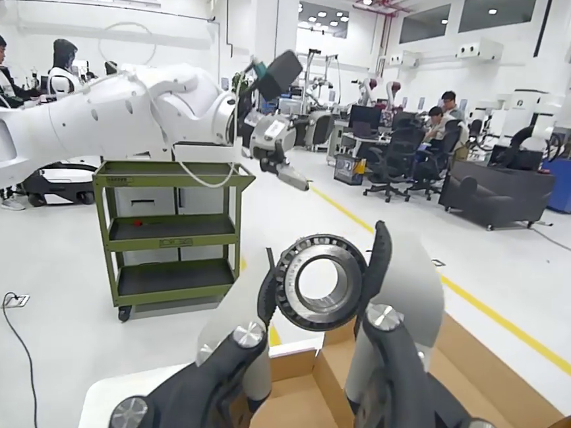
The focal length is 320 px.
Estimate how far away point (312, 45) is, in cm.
599.0
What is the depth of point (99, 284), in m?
1.855
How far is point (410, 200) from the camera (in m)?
4.042
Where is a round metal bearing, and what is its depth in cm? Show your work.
Pixel: (322, 314)
Endpoints: (307, 329), (328, 235)
Size in pixels = √((328 - 307)² + (329 - 235)²) = 96 px
Physical size ≈ 3.6 cm
Depth = focal length × physical size / size in pixels = 320 × 3.6 / 96 = 12.0 cm
